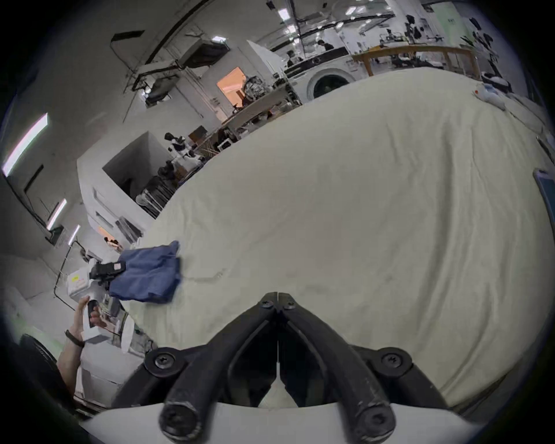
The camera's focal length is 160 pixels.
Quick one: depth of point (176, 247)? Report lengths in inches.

17

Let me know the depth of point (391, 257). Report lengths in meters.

0.13

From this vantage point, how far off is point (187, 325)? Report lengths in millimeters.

226

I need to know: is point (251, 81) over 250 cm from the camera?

No.

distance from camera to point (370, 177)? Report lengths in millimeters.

206

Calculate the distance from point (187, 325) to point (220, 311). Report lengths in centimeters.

9

